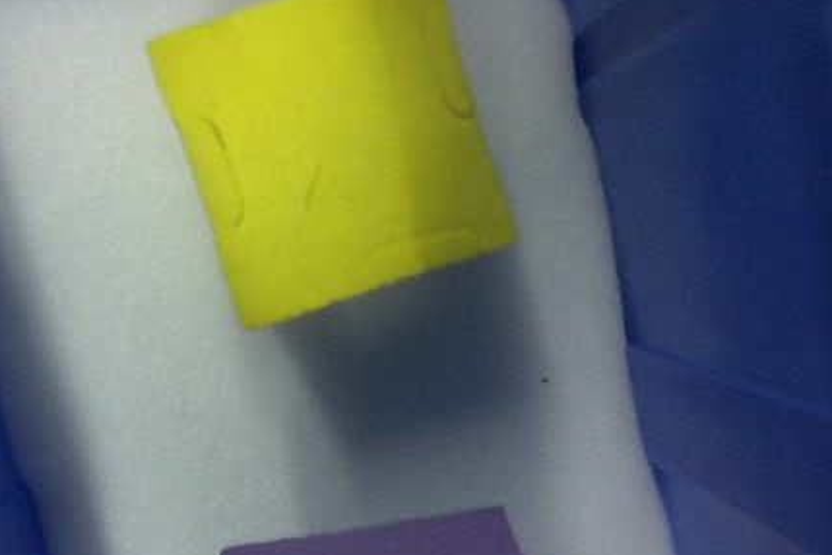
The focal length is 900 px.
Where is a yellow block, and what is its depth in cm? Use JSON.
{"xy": [320, 101], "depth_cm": 19.5}
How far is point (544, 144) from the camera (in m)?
0.246
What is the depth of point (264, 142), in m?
0.195
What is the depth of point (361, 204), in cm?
19.6
